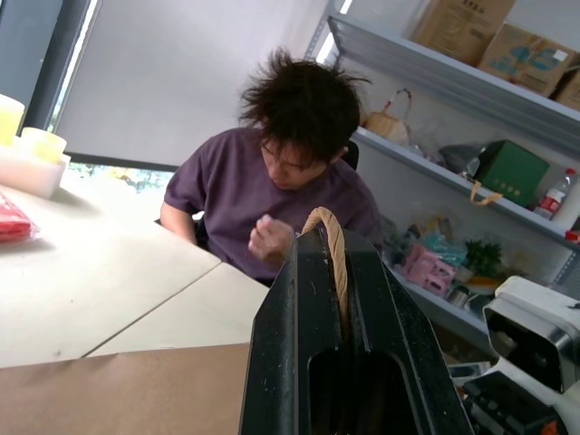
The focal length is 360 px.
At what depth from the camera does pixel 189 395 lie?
0.319 meters

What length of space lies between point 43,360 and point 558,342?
1.232ft

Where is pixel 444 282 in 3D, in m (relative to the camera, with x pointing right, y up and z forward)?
(0.630, -0.262, 1.451)

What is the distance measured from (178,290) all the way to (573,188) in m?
1.455

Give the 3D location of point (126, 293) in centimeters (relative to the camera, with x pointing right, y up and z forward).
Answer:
(-20.5, -9.4, 44.3)

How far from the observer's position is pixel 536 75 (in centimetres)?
126.8

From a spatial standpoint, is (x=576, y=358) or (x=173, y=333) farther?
(x=173, y=333)

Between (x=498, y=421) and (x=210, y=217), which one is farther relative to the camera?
(x=210, y=217)

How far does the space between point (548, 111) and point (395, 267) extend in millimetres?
810

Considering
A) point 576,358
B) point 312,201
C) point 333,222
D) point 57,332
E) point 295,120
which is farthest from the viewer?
point 312,201

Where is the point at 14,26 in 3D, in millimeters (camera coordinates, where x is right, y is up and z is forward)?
(-626, 436, 802)

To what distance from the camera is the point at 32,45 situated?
2.643 ft

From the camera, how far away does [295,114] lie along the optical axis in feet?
2.263

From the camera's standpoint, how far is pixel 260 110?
2.363 ft

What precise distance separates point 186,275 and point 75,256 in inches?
6.28

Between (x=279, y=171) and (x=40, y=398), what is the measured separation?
58.6cm

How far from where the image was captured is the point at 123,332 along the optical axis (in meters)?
0.376

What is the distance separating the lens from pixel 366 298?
0.213 feet

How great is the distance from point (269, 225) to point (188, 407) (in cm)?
39.0

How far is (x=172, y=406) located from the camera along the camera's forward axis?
299 millimetres

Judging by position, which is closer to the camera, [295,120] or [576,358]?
[576,358]

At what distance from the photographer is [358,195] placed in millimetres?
885

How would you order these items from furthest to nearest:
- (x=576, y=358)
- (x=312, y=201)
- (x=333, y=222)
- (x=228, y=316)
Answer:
(x=312, y=201) > (x=228, y=316) > (x=576, y=358) > (x=333, y=222)
